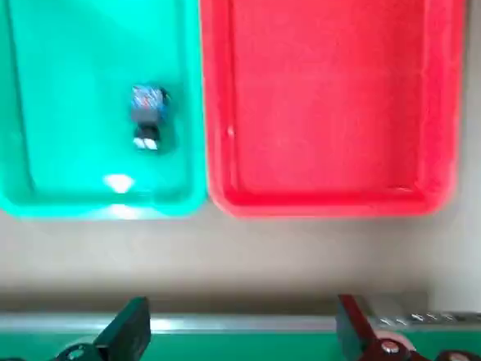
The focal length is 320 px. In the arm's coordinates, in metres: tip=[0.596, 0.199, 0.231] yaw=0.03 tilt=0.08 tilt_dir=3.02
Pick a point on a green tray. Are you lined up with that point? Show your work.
Green tray: at (82, 94)
Spot straight below the gripper: (270, 217)
Gap right in the picture: about -0.227 m
Gap up in the picture: about 0.142 m
Picture right, in the arm's axes = (cos(yaw), sin(yaw)) = (cos(0.03), sin(0.03)) = (1.000, 0.030)
Picture up, in the arm's axes = (-sin(yaw), cos(yaw)) = (-0.030, 1.000)
Move = gap right * picture right + gap up * picture up = -0.227 * (1.000, 0.030) + 0.142 * (-0.030, 1.000) = (-0.231, 0.135) m
New position = tip + move = (0.596, 0.199) + (-0.231, 0.135) = (0.365, 0.334) m
Distance to move = sqrt((-0.231)^2 + 0.135^2) = 0.268 m
Lined up (within 0.02 m)? 0.268 >= 0.02, so no
